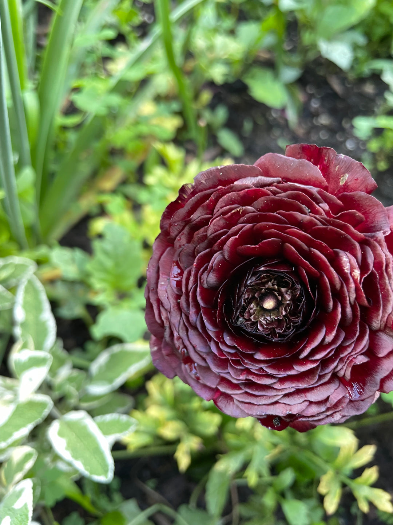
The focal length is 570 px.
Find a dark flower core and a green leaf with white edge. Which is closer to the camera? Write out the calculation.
Dark flower core: pixel (270, 304), depth ≈ 15.3 cm
Green leaf with white edge: pixel (34, 315), depth ≈ 24.2 cm
Depths: 15.3 < 24.2
Answer: dark flower core
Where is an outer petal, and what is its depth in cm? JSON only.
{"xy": [335, 168], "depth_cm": 15.4}
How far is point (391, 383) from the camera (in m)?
0.150
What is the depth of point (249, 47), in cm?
32.9
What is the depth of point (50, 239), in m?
0.309
